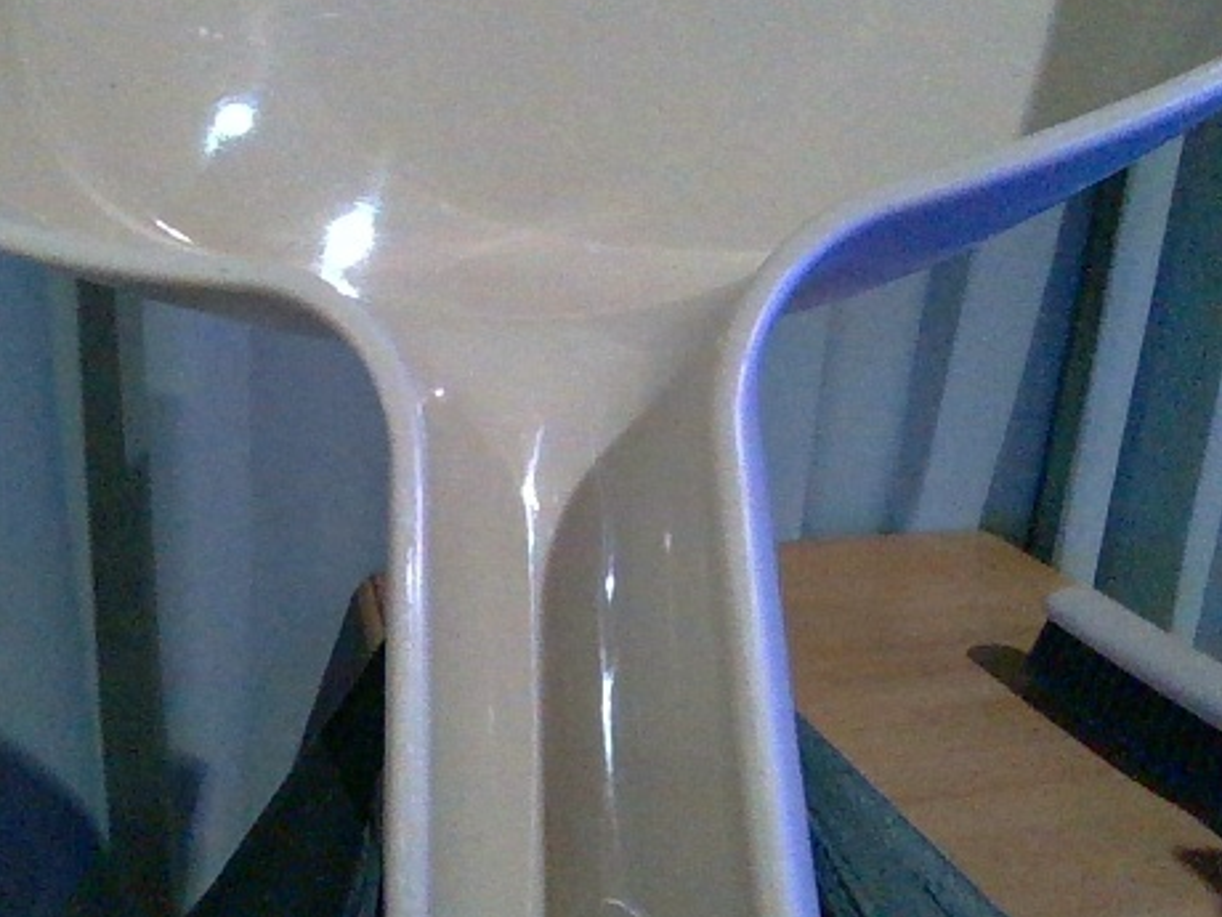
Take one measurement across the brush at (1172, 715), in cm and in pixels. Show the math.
True size ≈ 6.9 cm
Opposite edges: (1137, 777), (1205, 657)
Apparent size = sqrt((1205 - 1137)^2 + (777 - 657)^2) = 138 px
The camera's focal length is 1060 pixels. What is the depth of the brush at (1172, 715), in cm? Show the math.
Depth = focal length * true size / apparent size = 1060 * 6.9 / 138 = 53.0 cm
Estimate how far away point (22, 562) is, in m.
0.605
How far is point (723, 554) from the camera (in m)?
0.072
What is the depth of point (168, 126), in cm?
17.7
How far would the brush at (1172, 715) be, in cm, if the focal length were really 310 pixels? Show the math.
Depth = focal length * true size / apparent size = 310 * 6.9 / 138 = 15.5 cm
